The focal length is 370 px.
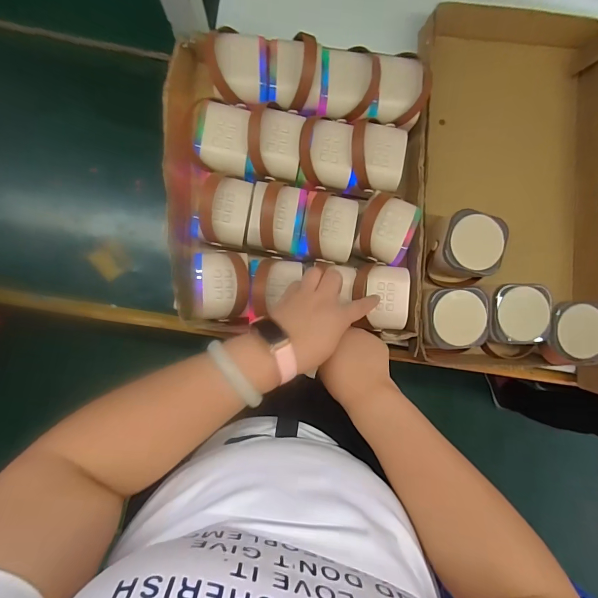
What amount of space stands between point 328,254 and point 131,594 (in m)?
0.392

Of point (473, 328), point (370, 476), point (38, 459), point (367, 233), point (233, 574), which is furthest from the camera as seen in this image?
point (473, 328)

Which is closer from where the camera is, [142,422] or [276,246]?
[142,422]

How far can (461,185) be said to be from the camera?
1.961ft

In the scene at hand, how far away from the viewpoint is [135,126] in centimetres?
59.5

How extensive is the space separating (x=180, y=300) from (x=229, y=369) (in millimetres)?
190

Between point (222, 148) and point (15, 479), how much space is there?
396mm

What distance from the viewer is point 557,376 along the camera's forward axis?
618 mm

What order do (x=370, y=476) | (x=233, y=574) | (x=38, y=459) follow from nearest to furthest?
(x=233, y=574), (x=38, y=459), (x=370, y=476)

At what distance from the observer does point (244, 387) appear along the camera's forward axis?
1.146ft

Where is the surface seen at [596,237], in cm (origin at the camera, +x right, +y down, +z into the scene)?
(45.3, -9.4, 56.2)

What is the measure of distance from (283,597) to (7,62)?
645 mm

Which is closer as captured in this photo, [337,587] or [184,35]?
[337,587]

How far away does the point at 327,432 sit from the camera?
1.343 ft

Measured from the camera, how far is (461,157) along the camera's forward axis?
0.587m

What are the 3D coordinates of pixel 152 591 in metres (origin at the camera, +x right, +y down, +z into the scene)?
(-0.068, 0.135, 0.171)

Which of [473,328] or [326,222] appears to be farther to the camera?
[473,328]

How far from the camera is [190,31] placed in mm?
481

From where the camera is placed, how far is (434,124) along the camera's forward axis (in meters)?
0.582

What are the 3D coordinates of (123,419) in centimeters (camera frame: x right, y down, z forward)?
(-14.9, 10.2, 31.2)

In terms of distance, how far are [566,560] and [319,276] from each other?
191.2 cm

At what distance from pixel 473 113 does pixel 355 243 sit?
0.917 feet

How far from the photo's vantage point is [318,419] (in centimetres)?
41.3
